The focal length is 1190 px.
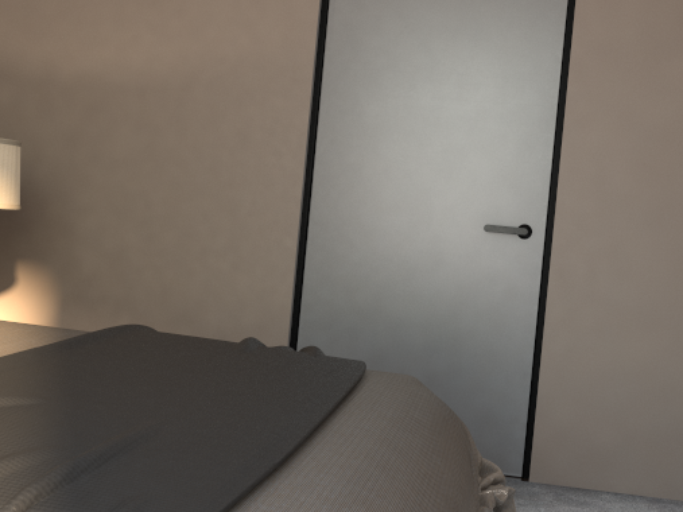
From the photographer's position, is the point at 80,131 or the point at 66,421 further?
the point at 80,131

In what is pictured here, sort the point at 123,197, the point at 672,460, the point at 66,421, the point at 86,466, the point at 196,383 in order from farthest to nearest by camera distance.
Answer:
the point at 123,197 → the point at 672,460 → the point at 196,383 → the point at 66,421 → the point at 86,466

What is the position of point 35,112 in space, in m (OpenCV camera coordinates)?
(-1.26, -0.59, 4.89)

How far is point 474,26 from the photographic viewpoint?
4.65 m

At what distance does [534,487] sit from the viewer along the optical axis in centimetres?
452

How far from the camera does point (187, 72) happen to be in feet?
15.7

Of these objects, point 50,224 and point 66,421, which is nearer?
point 66,421

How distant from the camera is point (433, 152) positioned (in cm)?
469

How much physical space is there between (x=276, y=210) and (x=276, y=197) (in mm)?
54

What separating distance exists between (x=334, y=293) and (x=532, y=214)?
0.85 m

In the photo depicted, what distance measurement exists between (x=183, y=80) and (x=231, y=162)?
1.27ft

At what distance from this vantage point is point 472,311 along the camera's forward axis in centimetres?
468

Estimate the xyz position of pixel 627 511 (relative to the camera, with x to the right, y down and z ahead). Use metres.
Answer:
(1.02, 0.92, 4.26)

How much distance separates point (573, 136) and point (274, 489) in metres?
3.17

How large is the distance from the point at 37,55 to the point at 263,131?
1005 millimetres

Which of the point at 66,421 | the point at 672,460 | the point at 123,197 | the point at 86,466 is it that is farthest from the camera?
the point at 123,197

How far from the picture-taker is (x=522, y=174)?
4.64m

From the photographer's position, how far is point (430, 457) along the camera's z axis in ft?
7.22

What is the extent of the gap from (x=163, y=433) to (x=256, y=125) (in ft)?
10.2

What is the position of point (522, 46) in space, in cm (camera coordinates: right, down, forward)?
(71, -82, 462)

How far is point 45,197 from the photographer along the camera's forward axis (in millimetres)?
4887

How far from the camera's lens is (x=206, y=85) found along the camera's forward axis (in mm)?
4772

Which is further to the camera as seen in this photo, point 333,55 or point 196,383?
point 333,55
